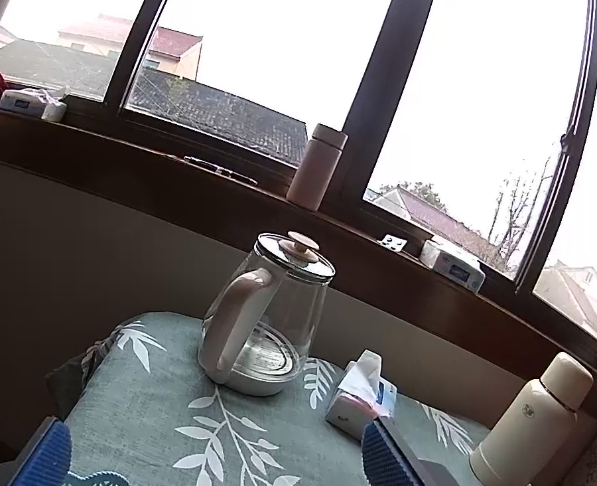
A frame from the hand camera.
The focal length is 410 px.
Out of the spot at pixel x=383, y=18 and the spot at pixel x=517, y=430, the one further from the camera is the spot at pixel x=383, y=18.
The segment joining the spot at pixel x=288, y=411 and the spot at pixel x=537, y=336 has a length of 68.7 cm.
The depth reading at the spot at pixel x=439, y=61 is 88.6 cm.
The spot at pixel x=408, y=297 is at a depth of 80.1 cm.
